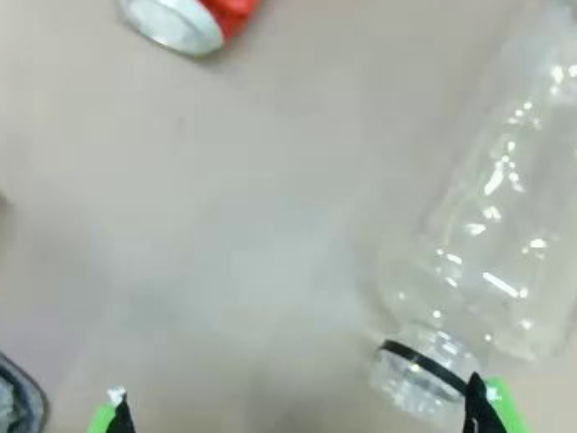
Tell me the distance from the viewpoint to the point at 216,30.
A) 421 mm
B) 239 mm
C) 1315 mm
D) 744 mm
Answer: B)
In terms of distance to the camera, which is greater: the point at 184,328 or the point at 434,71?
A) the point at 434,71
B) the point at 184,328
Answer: A)
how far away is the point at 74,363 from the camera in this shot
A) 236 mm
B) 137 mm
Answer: A)
